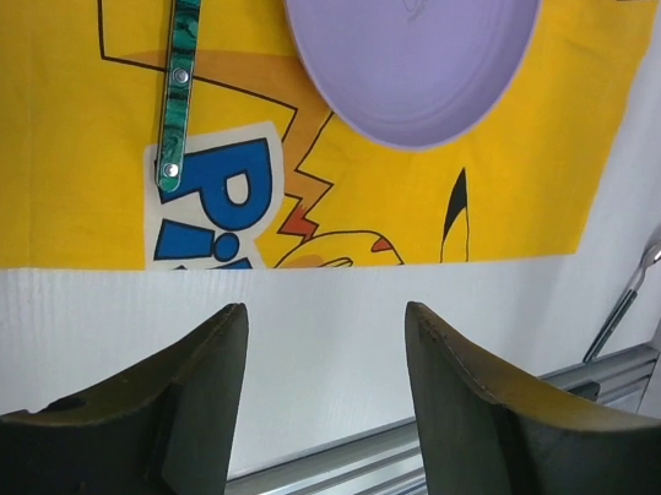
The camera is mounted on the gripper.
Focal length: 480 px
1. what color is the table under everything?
white
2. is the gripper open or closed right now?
it's open
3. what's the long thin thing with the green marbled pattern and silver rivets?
it looks like the handle of a knife or a similar utensil.
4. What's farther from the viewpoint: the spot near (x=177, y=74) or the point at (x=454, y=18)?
The farther one is the point at (x=454, y=18).
